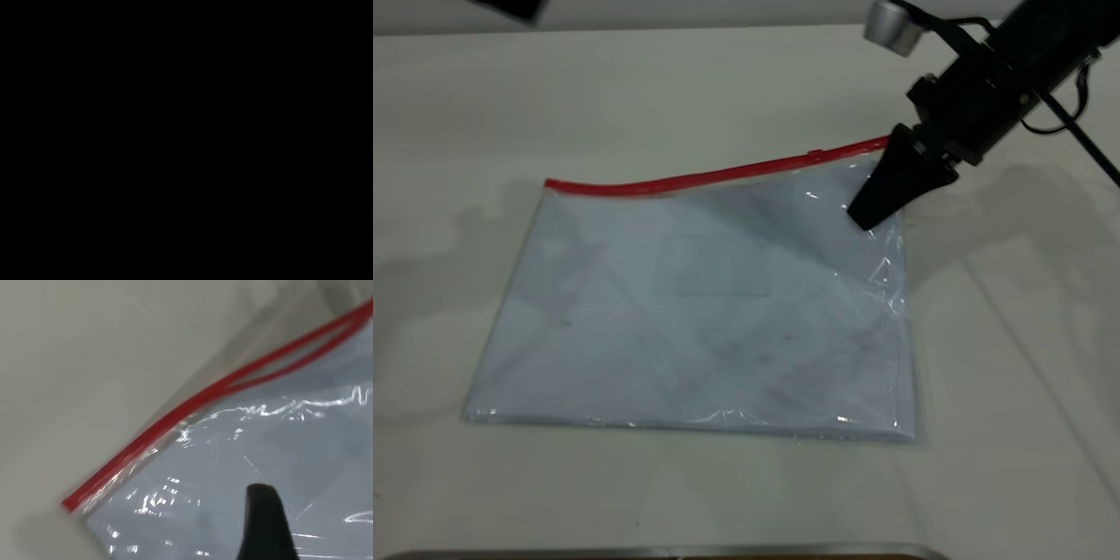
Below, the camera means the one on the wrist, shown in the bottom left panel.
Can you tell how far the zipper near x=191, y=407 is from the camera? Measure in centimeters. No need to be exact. 35
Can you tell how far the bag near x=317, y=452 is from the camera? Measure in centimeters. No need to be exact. 35
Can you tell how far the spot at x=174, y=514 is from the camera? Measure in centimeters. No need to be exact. 33
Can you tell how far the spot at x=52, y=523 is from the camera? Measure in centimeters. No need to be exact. 32
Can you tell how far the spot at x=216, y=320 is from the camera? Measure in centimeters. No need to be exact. 38
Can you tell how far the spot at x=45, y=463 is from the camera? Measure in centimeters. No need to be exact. 33
